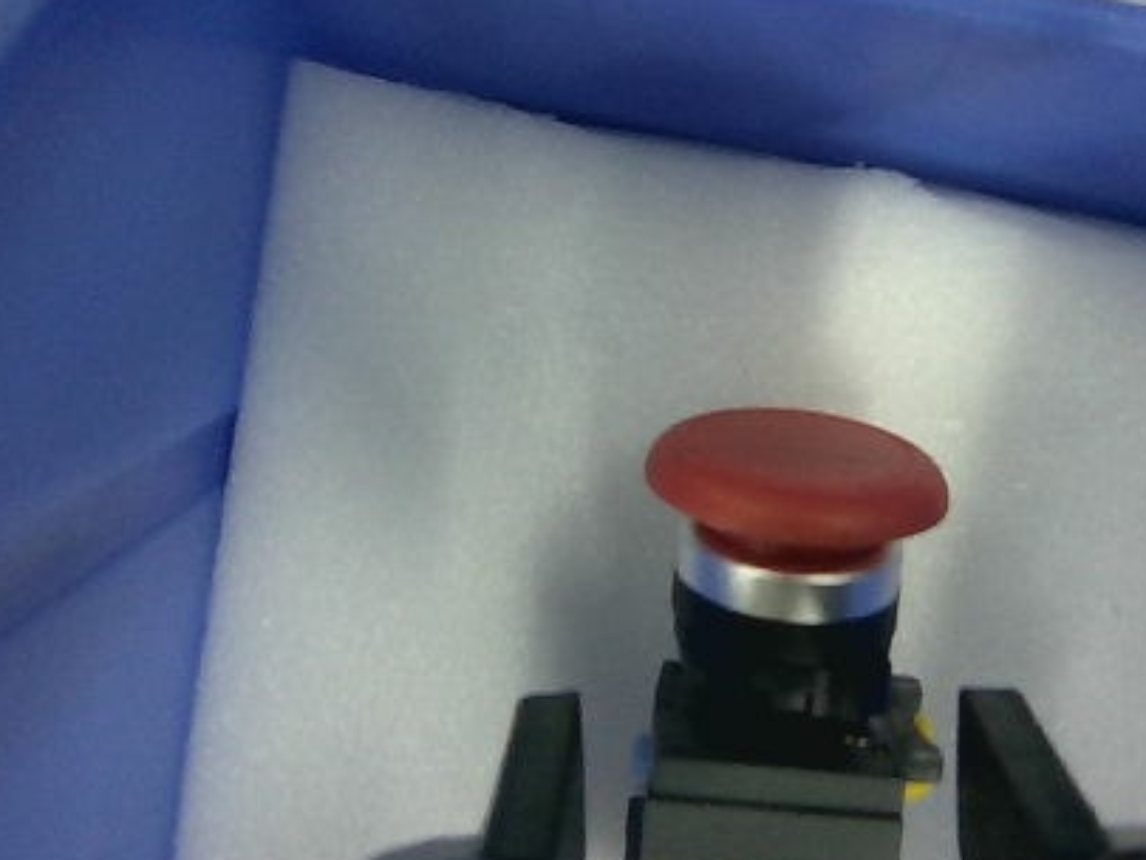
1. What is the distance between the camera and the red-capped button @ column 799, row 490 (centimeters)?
approx. 15.9 cm
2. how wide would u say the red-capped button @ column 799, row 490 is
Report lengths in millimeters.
approx. 38 mm
